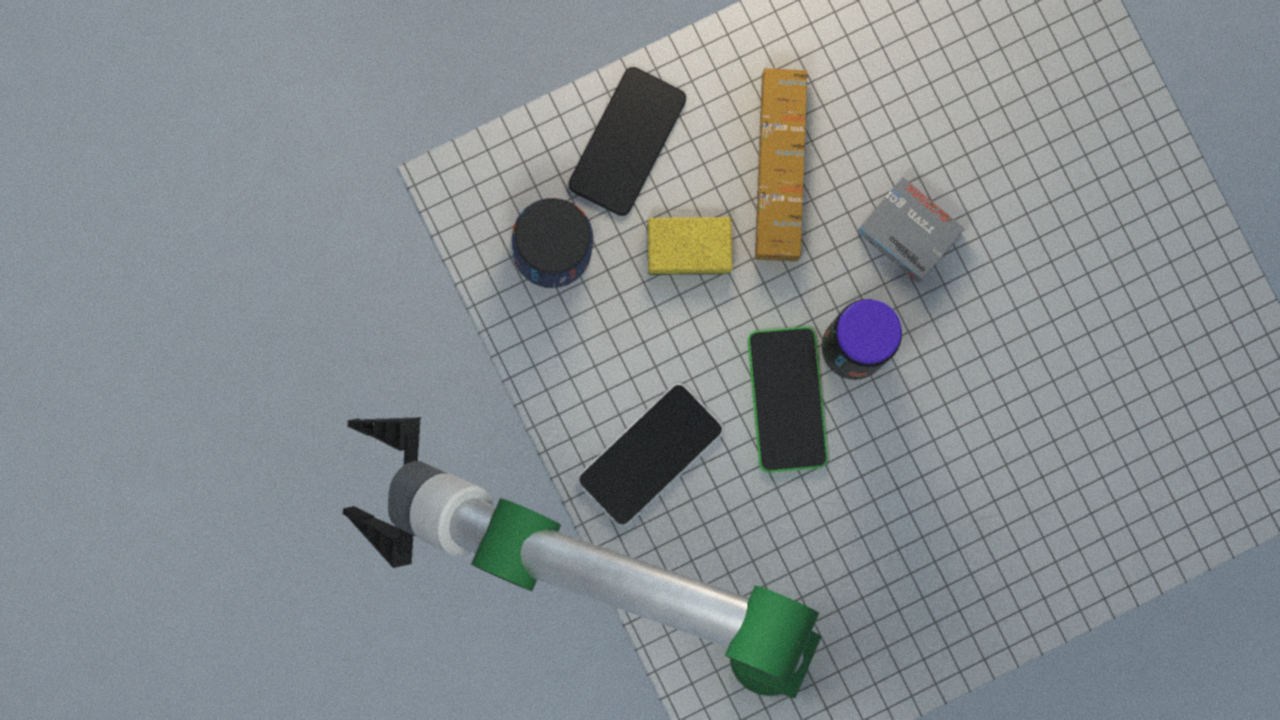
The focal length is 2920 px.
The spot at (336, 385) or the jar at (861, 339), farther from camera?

the spot at (336, 385)

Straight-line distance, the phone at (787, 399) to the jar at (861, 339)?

~0.16 m

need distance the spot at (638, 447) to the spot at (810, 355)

~0.21 m

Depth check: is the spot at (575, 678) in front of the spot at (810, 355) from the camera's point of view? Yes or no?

no

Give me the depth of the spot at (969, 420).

~3.08 m

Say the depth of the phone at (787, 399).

~3.07 m

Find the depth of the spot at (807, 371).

~3.07 m

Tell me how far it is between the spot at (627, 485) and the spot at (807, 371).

~0.22 m

